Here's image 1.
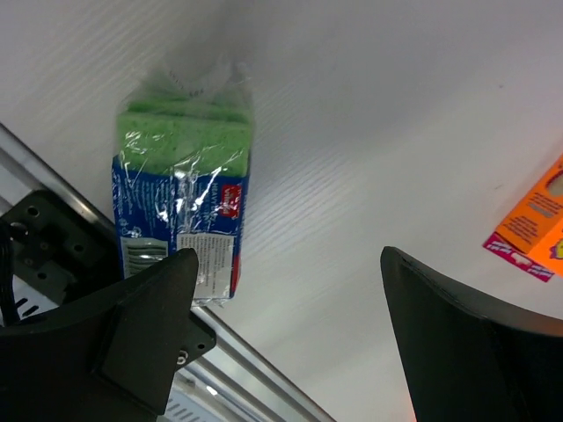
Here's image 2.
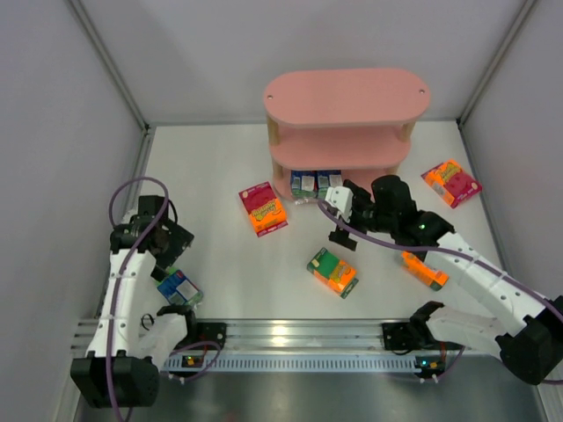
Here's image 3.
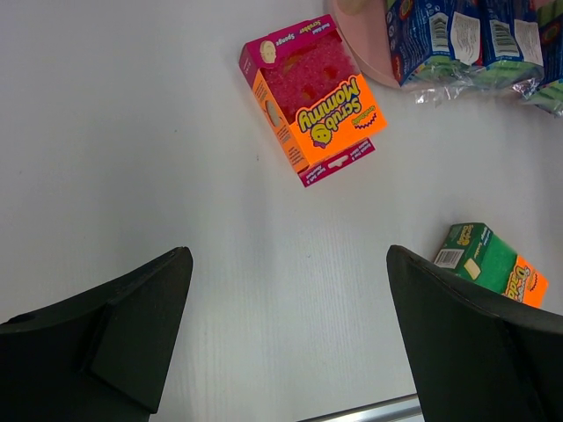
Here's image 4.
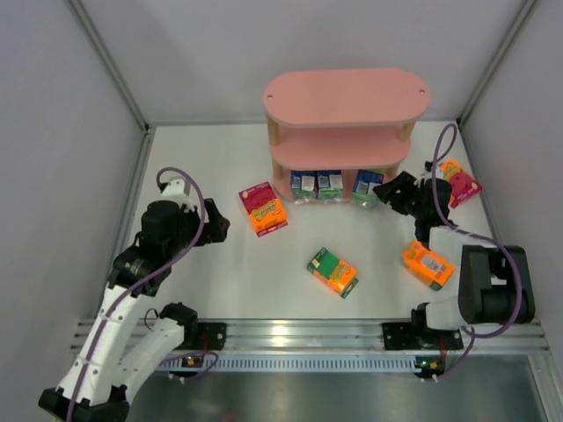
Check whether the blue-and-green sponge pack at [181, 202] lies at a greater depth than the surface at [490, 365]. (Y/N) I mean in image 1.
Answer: Y
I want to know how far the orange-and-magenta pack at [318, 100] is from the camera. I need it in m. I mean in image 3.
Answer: Looks like 0.343 m.
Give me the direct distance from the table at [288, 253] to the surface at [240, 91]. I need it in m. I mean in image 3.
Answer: Around 0.178 m.
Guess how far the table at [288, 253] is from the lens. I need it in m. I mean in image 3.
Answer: About 0.361 m from the camera.
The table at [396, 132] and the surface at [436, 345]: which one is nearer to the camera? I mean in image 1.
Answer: The surface at [436, 345] is nearer the lens.
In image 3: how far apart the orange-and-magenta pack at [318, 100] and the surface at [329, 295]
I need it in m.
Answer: My estimate is 0.204 m.
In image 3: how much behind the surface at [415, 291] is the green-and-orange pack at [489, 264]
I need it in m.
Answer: About 0.260 m further away.
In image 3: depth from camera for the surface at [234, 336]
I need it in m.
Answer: About 0.337 m from the camera.
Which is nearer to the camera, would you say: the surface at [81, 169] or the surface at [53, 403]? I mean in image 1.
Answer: the surface at [53, 403]
